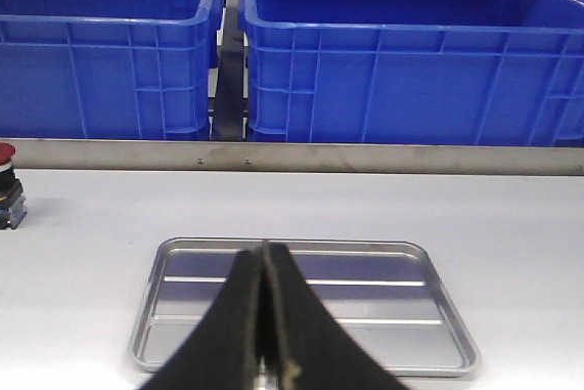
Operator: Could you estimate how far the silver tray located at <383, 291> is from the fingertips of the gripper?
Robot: Around 313 millimeters, I'd say.
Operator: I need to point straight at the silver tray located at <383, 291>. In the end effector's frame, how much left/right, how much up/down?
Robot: It's 101 millimeters to the right and 178 millimeters down.
